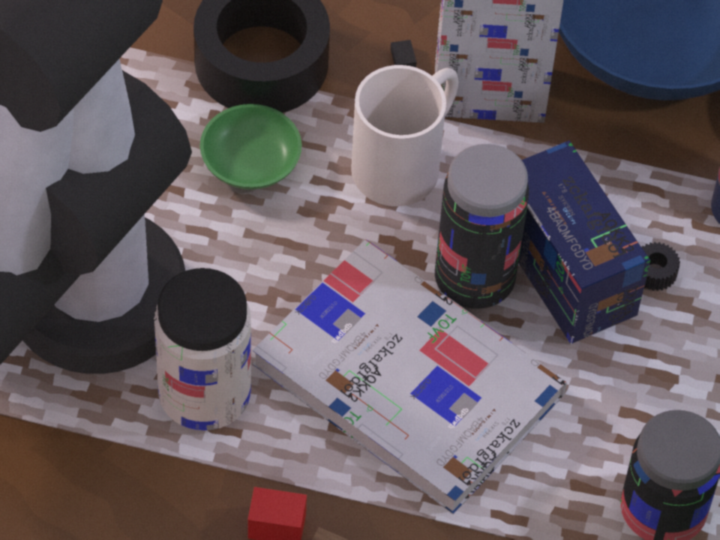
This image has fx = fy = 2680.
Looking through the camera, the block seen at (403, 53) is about 2.28 m away.
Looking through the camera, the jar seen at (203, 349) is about 1.98 m away.
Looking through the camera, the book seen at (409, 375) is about 2.09 m away.
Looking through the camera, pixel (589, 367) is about 2.13 m away.
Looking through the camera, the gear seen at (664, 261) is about 2.17 m away.
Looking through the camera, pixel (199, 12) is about 2.25 m away.
